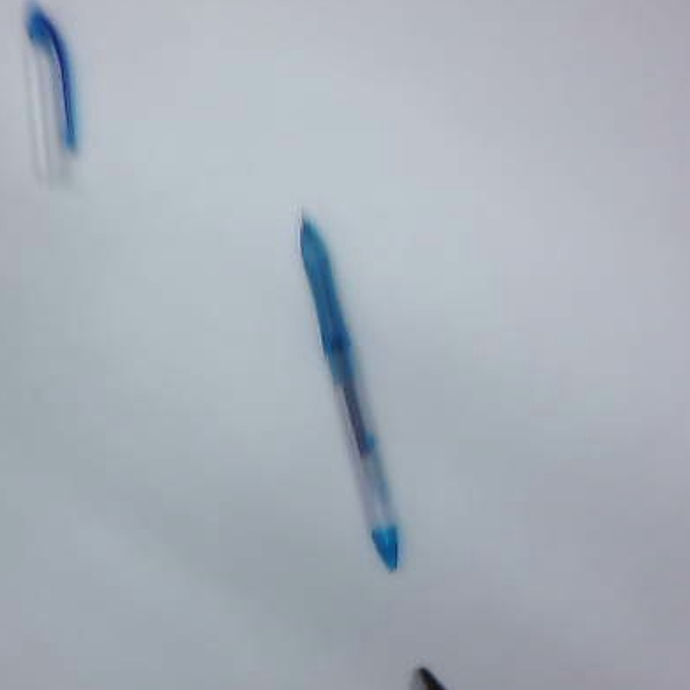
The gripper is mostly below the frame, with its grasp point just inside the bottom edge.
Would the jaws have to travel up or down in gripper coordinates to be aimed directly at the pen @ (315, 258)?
Down.
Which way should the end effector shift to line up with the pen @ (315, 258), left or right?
Right.
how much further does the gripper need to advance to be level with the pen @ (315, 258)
Approximately 8.9 inches.
